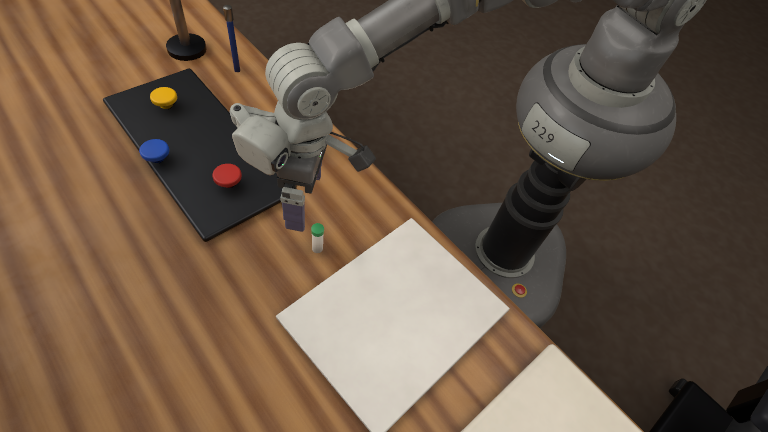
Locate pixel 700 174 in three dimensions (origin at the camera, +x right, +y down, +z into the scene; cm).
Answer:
(151.8, -19.9, 226.3)

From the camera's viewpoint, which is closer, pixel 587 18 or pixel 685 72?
pixel 685 72

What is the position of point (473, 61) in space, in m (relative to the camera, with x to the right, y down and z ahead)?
(0.487, -0.841, 2.569)

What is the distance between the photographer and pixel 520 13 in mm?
2918

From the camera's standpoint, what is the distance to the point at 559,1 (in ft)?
10.049

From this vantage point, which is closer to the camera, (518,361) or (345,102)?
(518,361)

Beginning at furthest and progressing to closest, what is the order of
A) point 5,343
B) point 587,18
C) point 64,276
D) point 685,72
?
point 587,18 > point 685,72 > point 64,276 > point 5,343

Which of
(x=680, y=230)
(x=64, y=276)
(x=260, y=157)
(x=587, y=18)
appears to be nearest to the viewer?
(x=260, y=157)

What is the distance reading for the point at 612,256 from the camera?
6.276 feet

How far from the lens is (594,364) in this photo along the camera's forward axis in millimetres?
1632

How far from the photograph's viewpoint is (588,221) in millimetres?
2006

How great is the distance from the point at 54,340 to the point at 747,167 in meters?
2.843

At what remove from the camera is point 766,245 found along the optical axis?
204.9cm

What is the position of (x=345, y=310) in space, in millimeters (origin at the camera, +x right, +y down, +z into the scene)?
(-65, 158, 791)

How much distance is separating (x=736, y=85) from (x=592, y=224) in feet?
5.240

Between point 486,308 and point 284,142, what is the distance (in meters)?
0.461

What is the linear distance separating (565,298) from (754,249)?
0.960m

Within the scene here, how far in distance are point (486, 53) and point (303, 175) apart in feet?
7.482

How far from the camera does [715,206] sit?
2150mm

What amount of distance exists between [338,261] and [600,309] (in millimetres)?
1301

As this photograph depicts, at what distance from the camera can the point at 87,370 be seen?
2.282 ft

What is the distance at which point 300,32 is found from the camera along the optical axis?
2.532m

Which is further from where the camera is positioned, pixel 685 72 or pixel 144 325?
pixel 685 72
